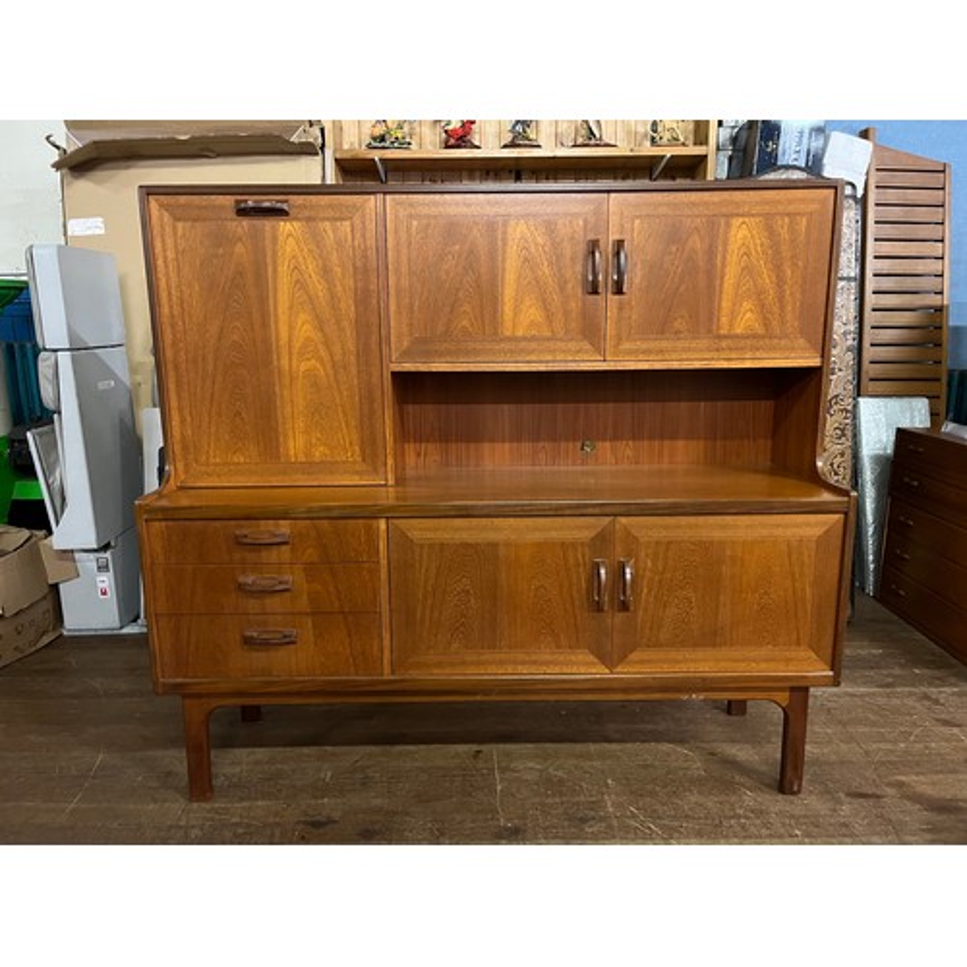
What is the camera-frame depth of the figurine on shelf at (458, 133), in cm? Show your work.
Edge pixels: (442, 145), (480, 145)
Physical size parallel to the image plane ≈ 16.7 cm
Size in the image = 480 - 442 = 38 px
Focal length ≈ 730 px
Depth = focal length · physical size / size in the image = 730 · 16.7 / 38 = 320.8 cm
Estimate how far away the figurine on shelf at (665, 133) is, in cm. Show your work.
Edge pixels: (649, 138), (685, 138)
Physical size parallel to the image plane ≈ 16.2 cm
Size in the image = 685 - 649 = 36 px
Depth = focal length · physical size / size in the image = 730 · 16.2 / 36 = 328.5 cm
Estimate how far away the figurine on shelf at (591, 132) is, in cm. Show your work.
Edge pixels: (571, 145), (616, 145)
Physical size parallel to the image plane ≈ 20.4 cm
Size in the image = 616 - 571 = 45 px
Depth = focal length · physical size / size in the image = 730 · 20.4 / 45 = 330.9 cm
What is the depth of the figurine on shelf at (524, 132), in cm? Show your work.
Edge pixels: (502, 145), (541, 145)
Physical size parallel to the image plane ≈ 17.3 cm
Size in the image = 541 - 502 = 39 px
Depth = focal length · physical size / size in the image = 730 · 17.3 / 39 = 323.8 cm
